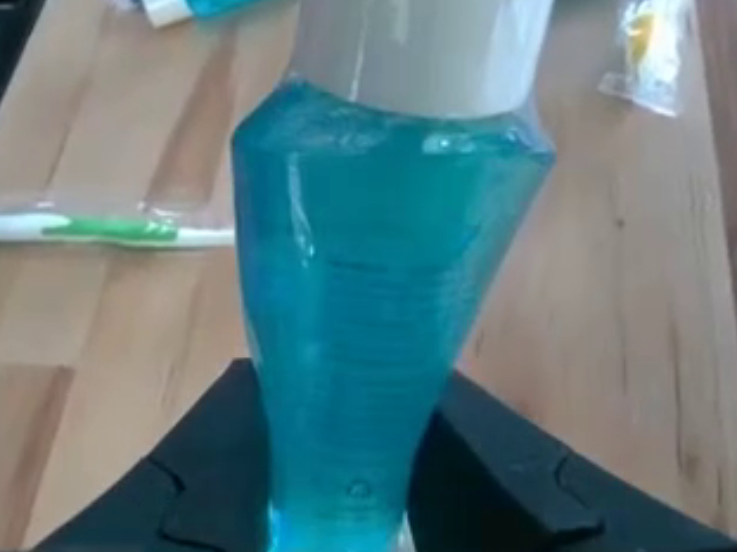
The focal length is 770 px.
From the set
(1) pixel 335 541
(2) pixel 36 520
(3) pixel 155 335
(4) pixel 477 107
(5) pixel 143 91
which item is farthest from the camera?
(5) pixel 143 91

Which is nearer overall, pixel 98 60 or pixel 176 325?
pixel 176 325

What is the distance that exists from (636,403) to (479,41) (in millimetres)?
192

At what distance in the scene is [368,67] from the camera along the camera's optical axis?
65 mm

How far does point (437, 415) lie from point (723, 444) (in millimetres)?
167

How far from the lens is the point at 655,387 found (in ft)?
0.773

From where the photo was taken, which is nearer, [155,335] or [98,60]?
[155,335]

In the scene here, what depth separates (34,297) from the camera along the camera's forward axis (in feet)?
0.982

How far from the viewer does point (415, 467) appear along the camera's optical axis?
3.58 inches

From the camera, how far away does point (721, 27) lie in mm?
294

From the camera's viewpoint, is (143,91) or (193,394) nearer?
(193,394)

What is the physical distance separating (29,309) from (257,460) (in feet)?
0.834

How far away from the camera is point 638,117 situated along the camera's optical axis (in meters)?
0.283

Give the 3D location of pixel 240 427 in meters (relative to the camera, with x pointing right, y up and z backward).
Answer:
(-0.014, -0.016, -0.080)

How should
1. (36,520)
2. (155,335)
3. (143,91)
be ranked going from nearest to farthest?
1. (36,520)
2. (155,335)
3. (143,91)

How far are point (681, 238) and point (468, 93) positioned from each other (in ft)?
0.692

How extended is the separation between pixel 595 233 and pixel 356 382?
20.1 centimetres

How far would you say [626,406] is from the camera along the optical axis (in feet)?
0.769

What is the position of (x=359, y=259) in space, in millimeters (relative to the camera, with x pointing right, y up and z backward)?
(-1, 2, -72)

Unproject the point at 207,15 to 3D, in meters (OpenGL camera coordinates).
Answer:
(-0.078, 0.125, -0.356)

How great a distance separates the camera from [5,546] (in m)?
0.250

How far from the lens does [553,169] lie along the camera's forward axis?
0.279m

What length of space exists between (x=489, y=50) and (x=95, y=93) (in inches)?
12.91
